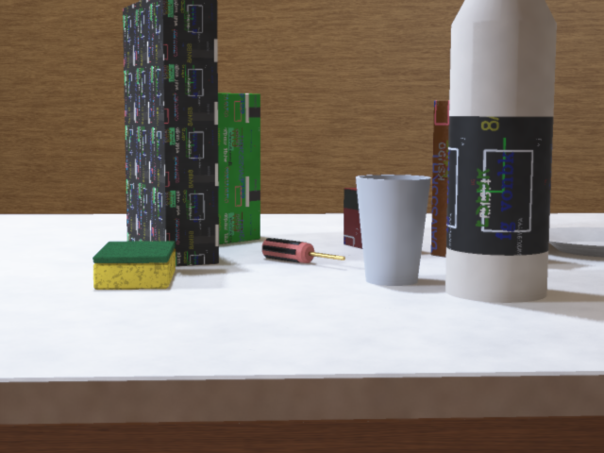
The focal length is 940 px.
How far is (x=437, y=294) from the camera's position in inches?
32.45

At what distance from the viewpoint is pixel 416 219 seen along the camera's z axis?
85.9 cm

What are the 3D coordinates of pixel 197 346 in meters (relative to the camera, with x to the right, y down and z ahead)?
(-0.071, 0.081, 0.640)

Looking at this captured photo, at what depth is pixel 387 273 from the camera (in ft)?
2.834

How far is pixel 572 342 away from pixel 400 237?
9.16 inches

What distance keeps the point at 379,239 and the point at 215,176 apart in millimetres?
206

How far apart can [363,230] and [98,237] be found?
44.4cm

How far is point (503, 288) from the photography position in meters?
0.790

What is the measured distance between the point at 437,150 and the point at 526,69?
0.269 metres

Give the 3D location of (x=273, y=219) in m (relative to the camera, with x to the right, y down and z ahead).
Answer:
(-0.042, -0.010, 1.392)

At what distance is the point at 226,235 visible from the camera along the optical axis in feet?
3.721

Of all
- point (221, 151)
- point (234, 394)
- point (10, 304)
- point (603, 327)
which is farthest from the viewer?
point (221, 151)

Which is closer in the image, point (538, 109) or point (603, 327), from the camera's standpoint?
point (603, 327)

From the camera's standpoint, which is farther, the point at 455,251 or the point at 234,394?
the point at 455,251

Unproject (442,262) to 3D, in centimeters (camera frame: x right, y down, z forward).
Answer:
(14.8, 3.8, 99.9)

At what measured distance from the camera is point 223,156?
111.9 centimetres

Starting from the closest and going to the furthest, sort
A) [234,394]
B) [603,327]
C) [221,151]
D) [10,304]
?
[234,394] → [603,327] → [10,304] → [221,151]

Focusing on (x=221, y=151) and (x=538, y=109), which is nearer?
(x=538, y=109)

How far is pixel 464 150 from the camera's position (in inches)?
31.23

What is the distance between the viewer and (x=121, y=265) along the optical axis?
0.838 meters

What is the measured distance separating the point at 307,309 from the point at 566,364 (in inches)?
9.18

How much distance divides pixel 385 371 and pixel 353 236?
0.535 metres

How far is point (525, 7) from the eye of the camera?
76.9cm
